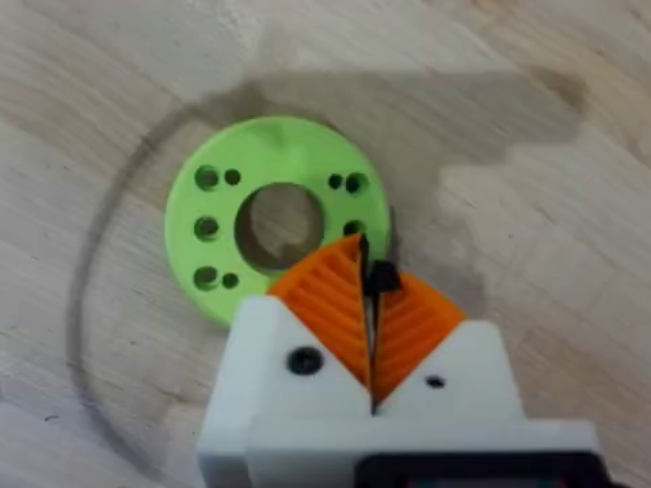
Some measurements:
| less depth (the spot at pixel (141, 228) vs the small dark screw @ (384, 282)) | The small dark screw @ (384, 282). |
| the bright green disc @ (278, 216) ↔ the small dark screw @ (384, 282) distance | 66mm. |
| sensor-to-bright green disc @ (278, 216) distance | 220mm. |
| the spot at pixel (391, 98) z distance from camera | 210mm. |
